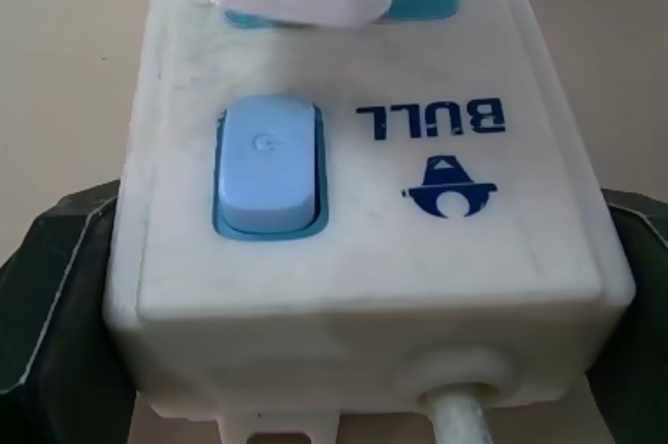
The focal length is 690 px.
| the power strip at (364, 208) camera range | 7.6 centimeters |
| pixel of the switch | (264, 168) |
